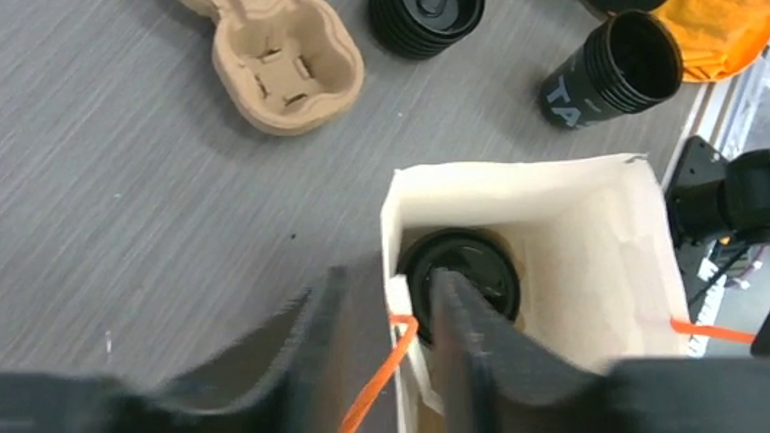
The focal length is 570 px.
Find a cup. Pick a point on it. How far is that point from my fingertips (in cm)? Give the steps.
Where the fingertips would meet: pixel (388, 277), depth: about 14.9 cm
Cup: pixel (578, 95), depth: about 53.0 cm
Ahead = object depth - fingertip depth = 53.0 - 14.9 = 38.1 cm
Right of the fingertips: about 16.9 cm
Down from the fingertips: about -12.3 cm
Total distance = sqrt(ahead^2 + right^2 + down^2) = sqrt(38.1^2 + 16.9^2 + (-12.3)^2) = 43.5 cm
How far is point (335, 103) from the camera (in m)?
0.44
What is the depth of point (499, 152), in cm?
57.0
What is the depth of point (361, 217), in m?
0.50
